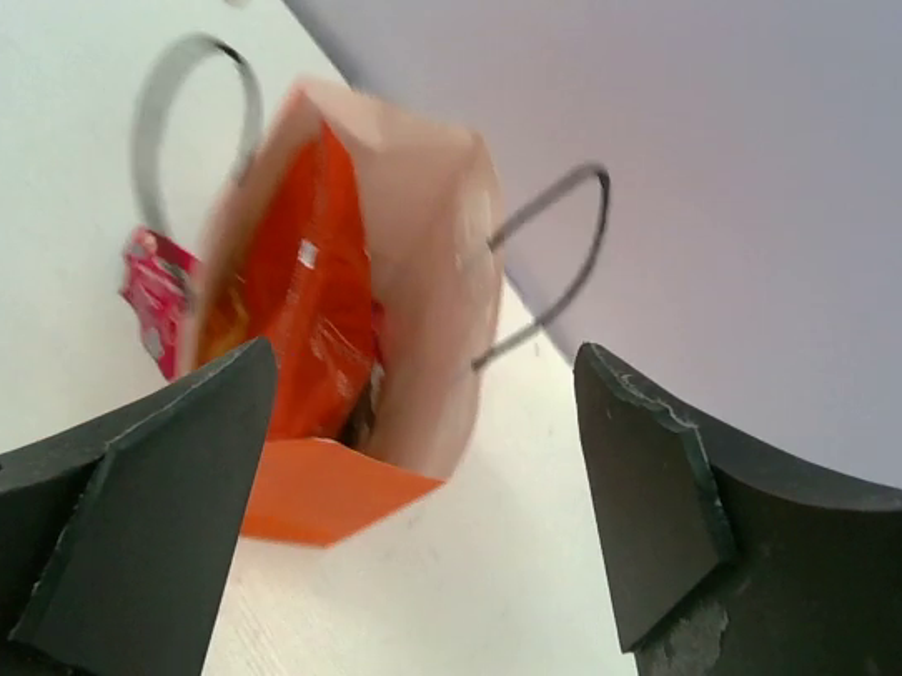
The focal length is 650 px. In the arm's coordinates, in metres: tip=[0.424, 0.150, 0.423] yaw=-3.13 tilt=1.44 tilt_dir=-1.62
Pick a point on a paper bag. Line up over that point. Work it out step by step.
Paper bag: at (293, 485)
Going straight down, the gripper lands at: (225, 569)
Error right in the image ≈ 0.007 m
Error up in the image ≈ 0.017 m
Image right, in the arm's axes = (cos(yaw), sin(yaw)) = (cos(-3.13), sin(-3.13)) = (-1.000, -0.012)
Image up, in the arm's axes = (-sin(yaw), cos(yaw)) = (0.012, -1.000)
Move = error right × image right + error up × image up = 0.007 × (-1.000, -0.012) + 0.017 × (0.012, -1.000) = (-0.007, -0.017) m
Goal = tip + move = (0.424, 0.150) + (-0.007, -0.017) = (0.417, 0.133) m
Distance to move = √((-0.007)² + (-0.017)²) = 0.018 m
Lined up to begin with (within 0.02 m)? 0.018 < 0.02, so yes
